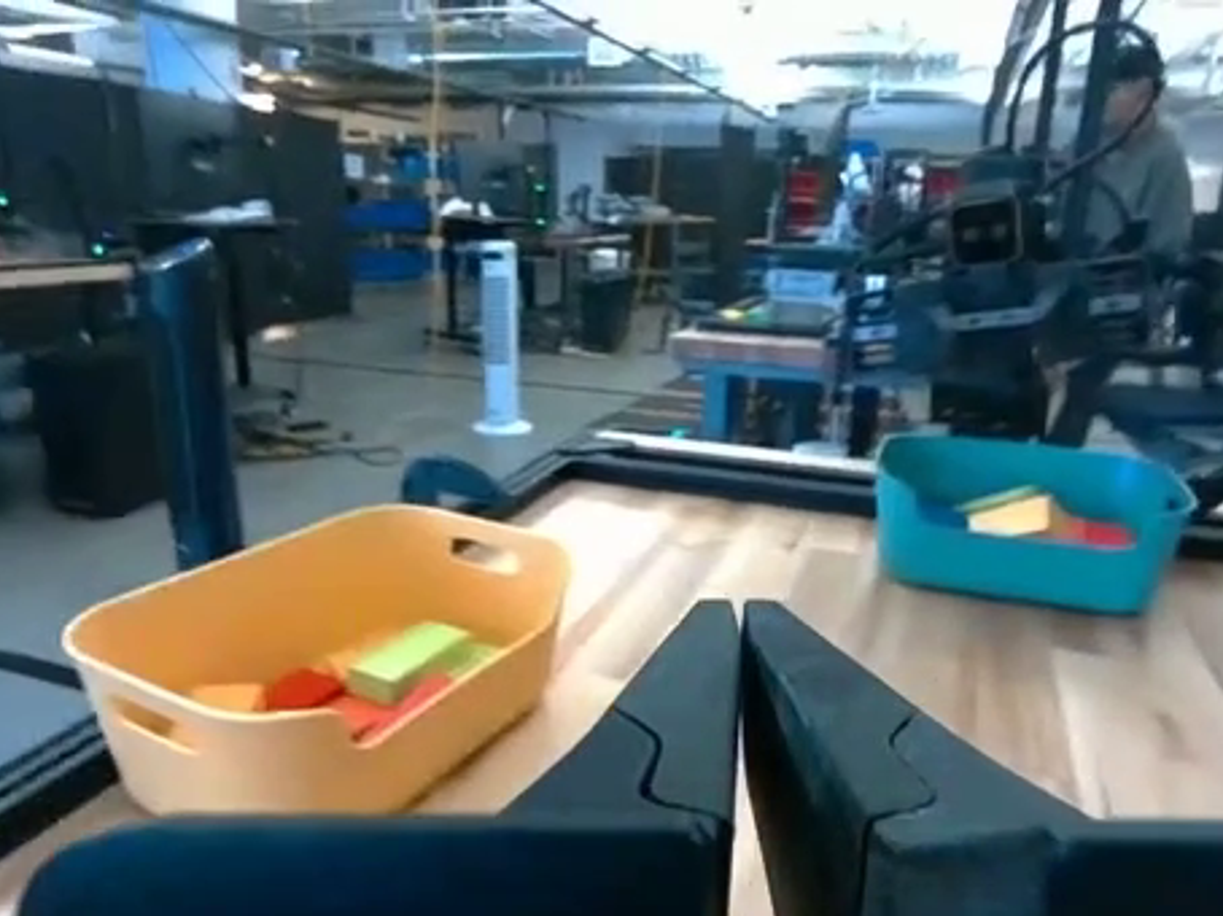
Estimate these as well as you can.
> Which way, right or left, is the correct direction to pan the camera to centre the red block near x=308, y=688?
left
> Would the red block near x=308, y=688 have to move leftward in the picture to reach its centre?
no
